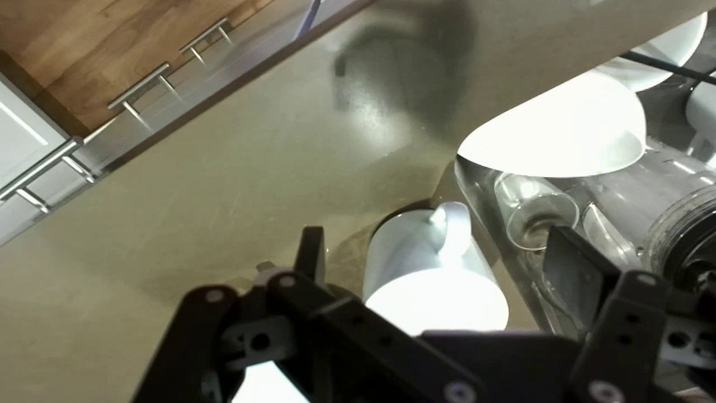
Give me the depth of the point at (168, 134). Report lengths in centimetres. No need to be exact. Looks like 26 centimetres.
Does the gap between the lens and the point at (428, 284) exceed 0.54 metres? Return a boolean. false
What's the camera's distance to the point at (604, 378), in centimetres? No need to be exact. Maybe 7 centimetres.
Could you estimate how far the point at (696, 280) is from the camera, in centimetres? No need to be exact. Close to 29 centimetres.
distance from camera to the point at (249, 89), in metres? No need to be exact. The point at (249, 89) sits about 0.24 metres away.
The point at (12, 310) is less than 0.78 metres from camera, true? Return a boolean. true
